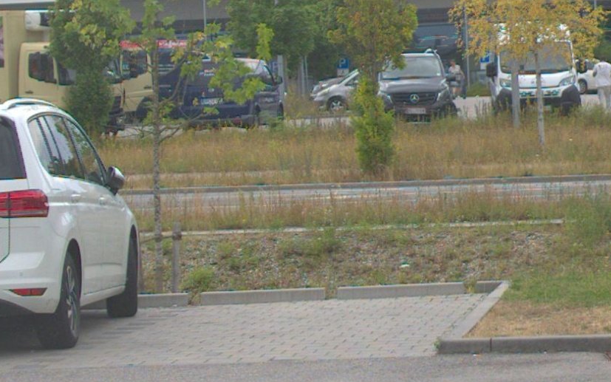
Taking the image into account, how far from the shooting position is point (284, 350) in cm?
1594

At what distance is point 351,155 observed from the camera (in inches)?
2051

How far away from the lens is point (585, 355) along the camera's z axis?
14.7m

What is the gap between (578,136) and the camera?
5319cm

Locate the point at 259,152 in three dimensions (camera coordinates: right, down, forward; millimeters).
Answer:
(-964, -809, 53242)

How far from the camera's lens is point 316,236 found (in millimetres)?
28421

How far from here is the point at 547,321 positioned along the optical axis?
651 inches

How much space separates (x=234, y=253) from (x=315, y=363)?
1325 centimetres

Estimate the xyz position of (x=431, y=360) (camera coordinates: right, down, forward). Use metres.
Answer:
(0.74, 0.99, 14.95)

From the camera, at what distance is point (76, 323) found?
16.4m

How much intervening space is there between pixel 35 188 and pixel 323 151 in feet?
121

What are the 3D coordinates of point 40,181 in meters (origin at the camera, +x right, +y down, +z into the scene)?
(-1.68, -0.06, 16.14)

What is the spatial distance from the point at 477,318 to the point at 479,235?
10361 millimetres

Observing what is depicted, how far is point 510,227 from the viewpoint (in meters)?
28.1

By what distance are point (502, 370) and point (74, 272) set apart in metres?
3.42

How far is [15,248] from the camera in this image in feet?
52.6

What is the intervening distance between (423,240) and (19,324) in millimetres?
11876
